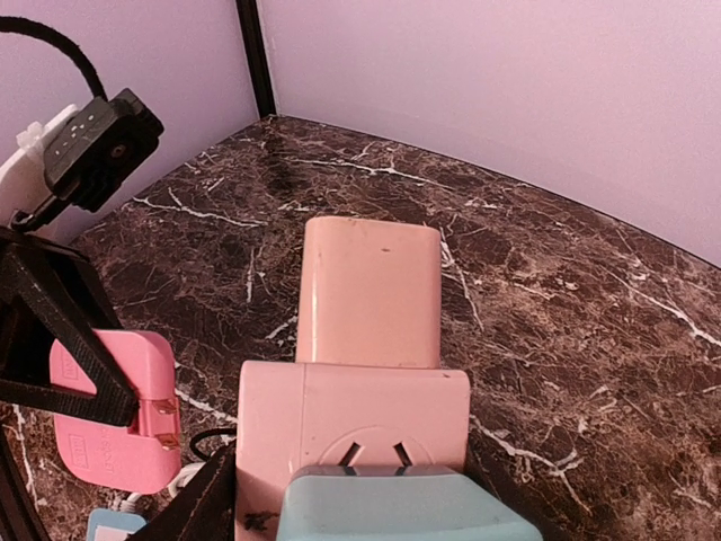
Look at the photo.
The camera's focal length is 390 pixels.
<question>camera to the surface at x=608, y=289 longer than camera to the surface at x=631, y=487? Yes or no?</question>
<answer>yes</answer>
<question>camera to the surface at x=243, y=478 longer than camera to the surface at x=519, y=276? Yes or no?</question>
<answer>no</answer>
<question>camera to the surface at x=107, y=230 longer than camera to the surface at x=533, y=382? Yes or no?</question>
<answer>yes</answer>
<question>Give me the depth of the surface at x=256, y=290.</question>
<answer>41.3cm</answer>
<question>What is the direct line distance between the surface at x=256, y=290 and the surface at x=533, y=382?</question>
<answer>29.6cm</answer>
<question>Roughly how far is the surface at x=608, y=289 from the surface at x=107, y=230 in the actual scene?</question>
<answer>70.3cm</answer>
